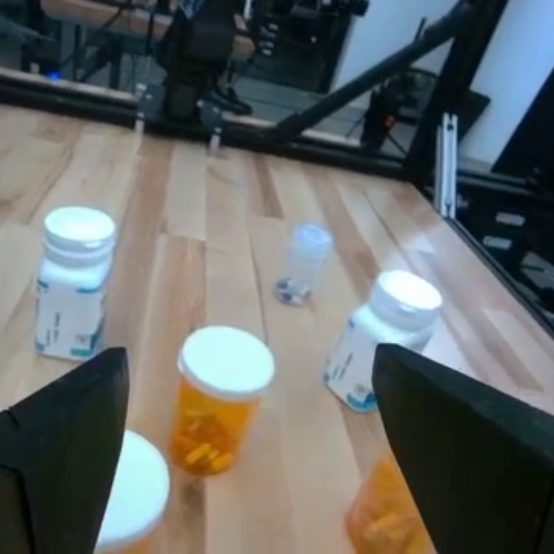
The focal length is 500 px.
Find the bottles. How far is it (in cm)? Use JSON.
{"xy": [220, 396], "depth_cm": 22.0}
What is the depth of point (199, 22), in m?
0.601
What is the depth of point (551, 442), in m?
0.062
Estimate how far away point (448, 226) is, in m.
0.627
